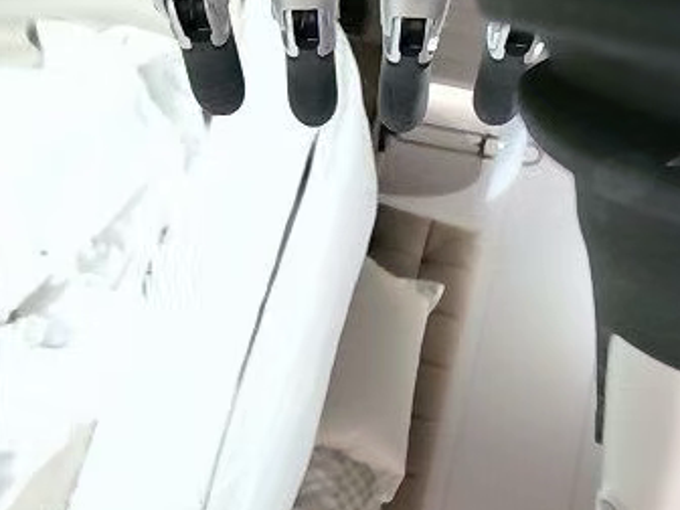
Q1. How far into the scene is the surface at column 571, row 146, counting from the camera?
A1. 6.1 centimetres

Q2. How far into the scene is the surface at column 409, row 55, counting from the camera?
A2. 16.5 centimetres

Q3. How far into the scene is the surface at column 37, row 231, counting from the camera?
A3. 50.8 centimetres

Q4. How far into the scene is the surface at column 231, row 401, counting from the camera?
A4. 105.2 centimetres

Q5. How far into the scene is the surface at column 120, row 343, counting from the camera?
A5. 66.5 centimetres

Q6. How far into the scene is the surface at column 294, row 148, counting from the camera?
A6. 105.6 centimetres

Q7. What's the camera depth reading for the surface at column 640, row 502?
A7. 7.5 centimetres

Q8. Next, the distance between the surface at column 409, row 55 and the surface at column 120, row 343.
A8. 57.6 centimetres

